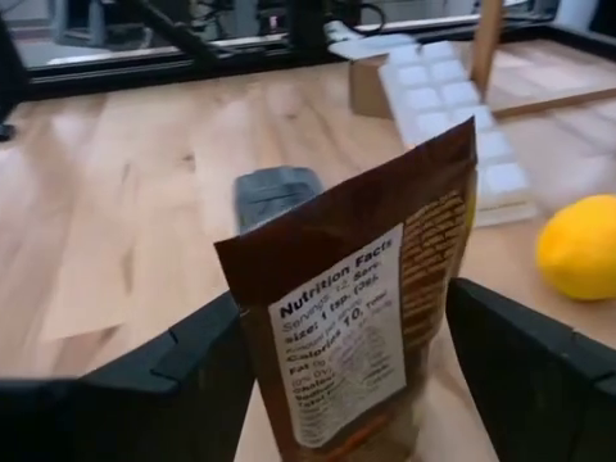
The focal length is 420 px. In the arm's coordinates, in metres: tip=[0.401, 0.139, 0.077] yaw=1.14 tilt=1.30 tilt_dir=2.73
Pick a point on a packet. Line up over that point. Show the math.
Packet: at (340, 271)
Where the gripper would land: (363, 458)
Offset right in the picture ≈ -0.005 m
Offset up in the picture ≈ -0.013 m (measured parallel to the ground, though from here the point appears above the landing spot)
Picture right, in the arm's axes = (cos(yaw), sin(yaw)) = (cos(1.14), sin(1.14)) = (0.418, 0.909)
Picture up, in the arm's axes = (-sin(yaw), cos(yaw)) = (-0.909, 0.418)
Move = offset right × picture right + offset up × picture up = -0.005 × (0.418, 0.909) + (-0.013) × (-0.909, 0.418) = (0.010, -0.010) m
Goal = tip + move = (0.401, 0.139) + (0.010, -0.010) = (0.411, 0.129) m
Length of the move = √(0.010² + (-0.010)²) = 0.014 m
Already lined up (within 0.02 m)? 0.014 < 0.02, so yes
